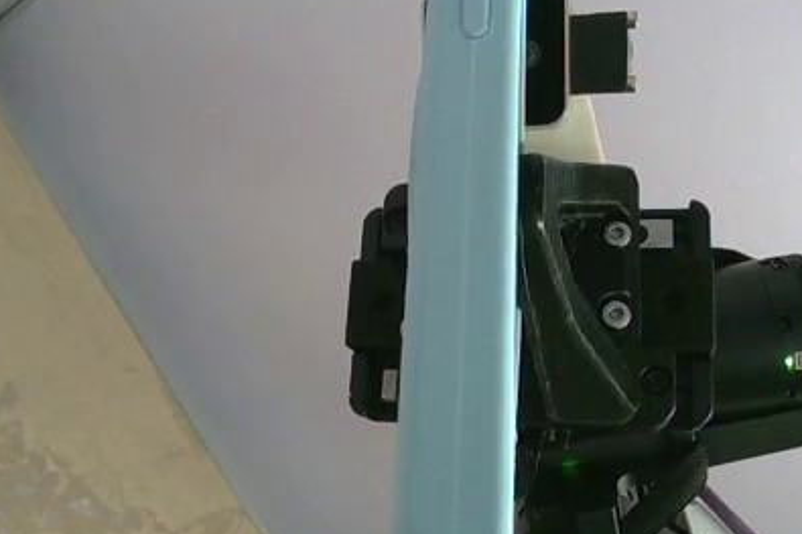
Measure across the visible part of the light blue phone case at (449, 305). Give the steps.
Actual size: about 1.1 cm
Opposite edges: (408, 304), (517, 308)
Size in the image = sqrt((517 - 408)^2 + (308 - 304)^2) = 109 px
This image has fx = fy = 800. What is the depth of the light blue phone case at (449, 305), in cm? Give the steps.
Depth = focal length * actual size / size in the image = 800 * 1.1 / 109 = 8.1 cm
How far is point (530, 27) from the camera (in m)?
0.227
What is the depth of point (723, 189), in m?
0.635
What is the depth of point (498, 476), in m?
0.078
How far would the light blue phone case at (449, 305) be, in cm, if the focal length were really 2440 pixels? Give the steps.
Depth = focal length * actual size / size in the image = 2440 * 1.1 / 109 = 24.6 cm
